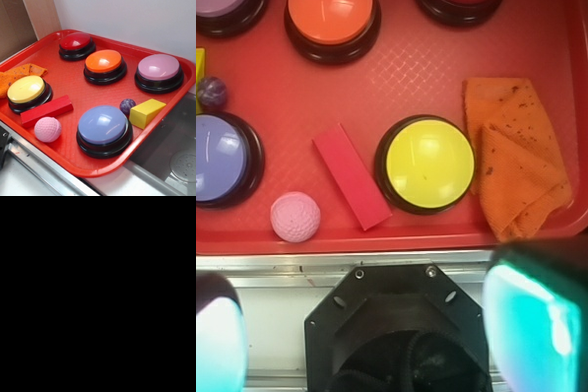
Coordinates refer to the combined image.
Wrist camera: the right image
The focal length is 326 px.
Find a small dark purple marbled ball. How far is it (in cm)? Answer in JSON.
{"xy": [212, 89], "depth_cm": 27.7}
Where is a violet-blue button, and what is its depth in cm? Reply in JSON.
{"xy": [205, 156], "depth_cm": 26.1}
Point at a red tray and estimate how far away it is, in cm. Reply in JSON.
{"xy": [393, 83], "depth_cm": 30.1}
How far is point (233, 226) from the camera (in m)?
0.29
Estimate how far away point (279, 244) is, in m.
0.28
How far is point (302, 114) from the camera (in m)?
0.30
